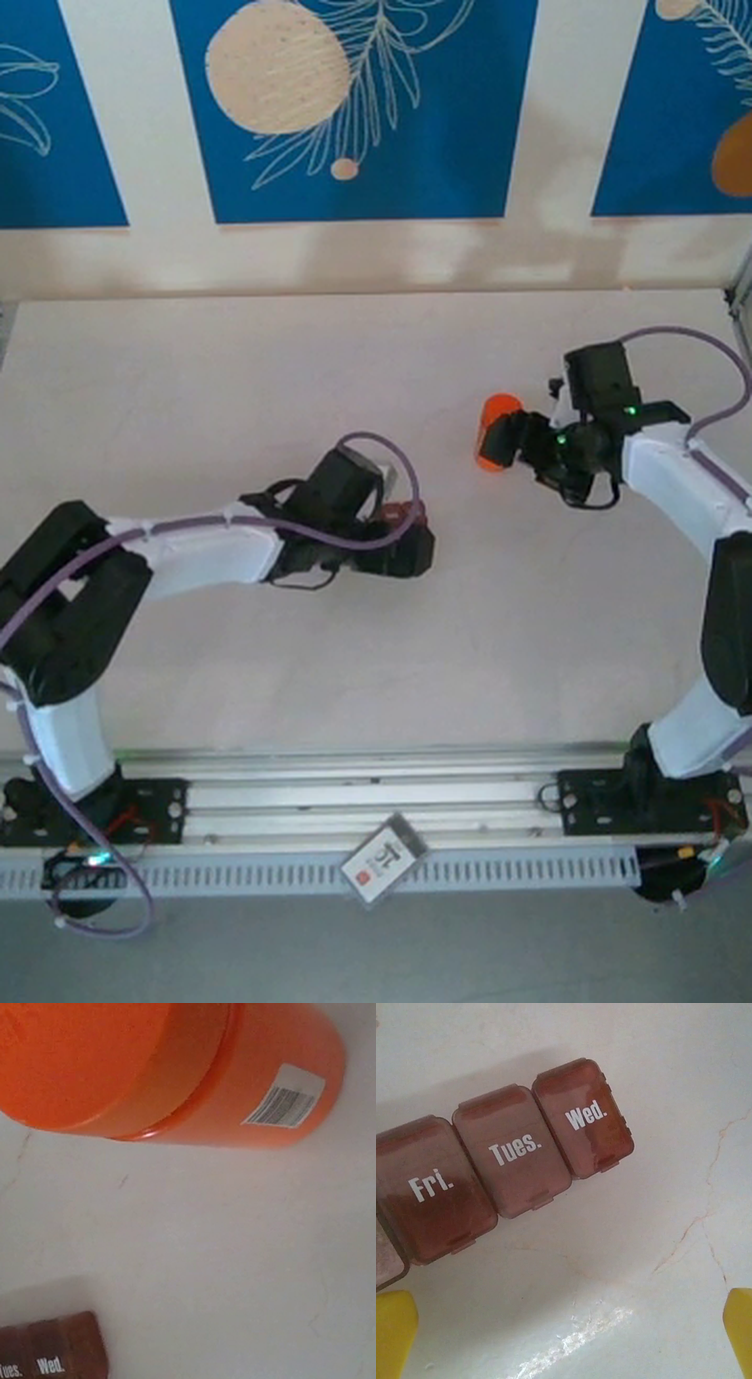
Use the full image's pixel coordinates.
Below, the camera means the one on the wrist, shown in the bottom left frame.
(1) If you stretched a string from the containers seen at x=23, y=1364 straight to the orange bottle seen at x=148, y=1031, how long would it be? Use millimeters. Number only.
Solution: 191
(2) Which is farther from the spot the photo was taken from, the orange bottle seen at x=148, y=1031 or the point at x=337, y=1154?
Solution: point at x=337, y=1154
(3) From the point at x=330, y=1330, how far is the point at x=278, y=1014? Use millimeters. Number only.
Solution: 112
